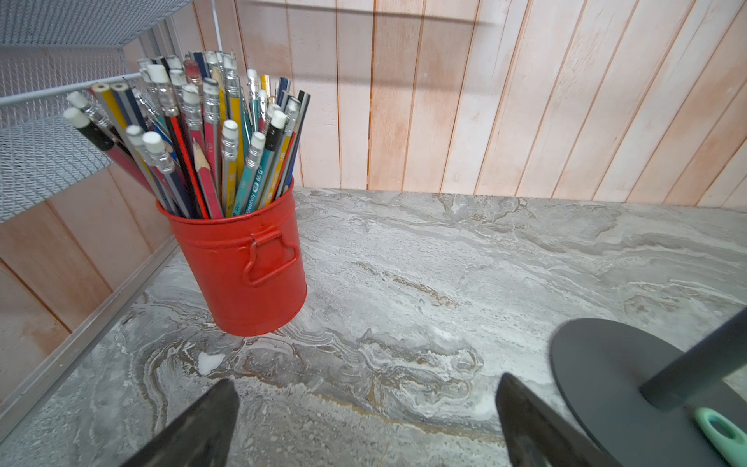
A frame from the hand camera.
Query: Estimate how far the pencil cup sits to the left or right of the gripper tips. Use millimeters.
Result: Left 85 mm
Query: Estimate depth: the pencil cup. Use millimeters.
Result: Roughly 178 mm
